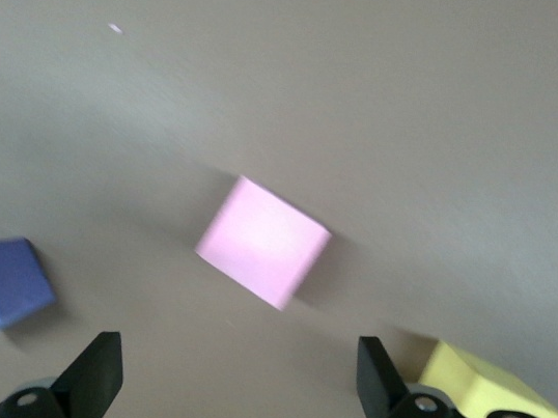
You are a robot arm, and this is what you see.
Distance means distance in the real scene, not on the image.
Query: Based on this photo, what's the distance between point 295,24 and point 421,395? A rough figure will do. Tell me briefly.
Result: Straight-line distance, point 295,24 to point 421,395: 11 inches.
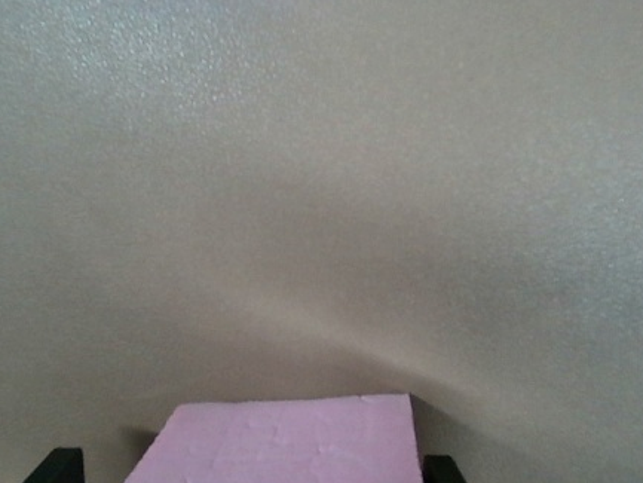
Query: Based on this photo, what's the distance between point 284,452 and point 535,150? A rough figure will do. Tell me briefly.
Result: Straight-line distance, point 284,452 to point 535,150: 4 inches.
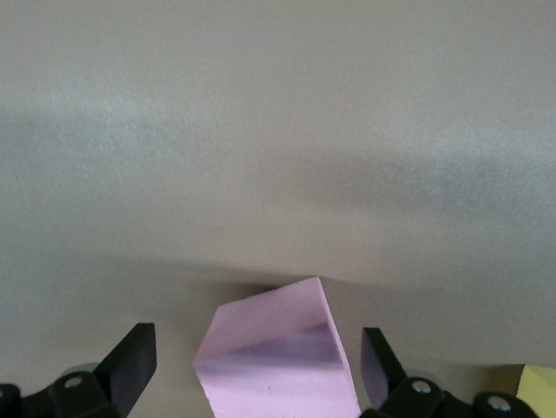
Query: Based on this photo, what's the distance between point 510,247 and point 302,9? A rough figure will do. Tell me briefly.
Result: Straight-line distance, point 510,247 to point 302,9: 7 inches.
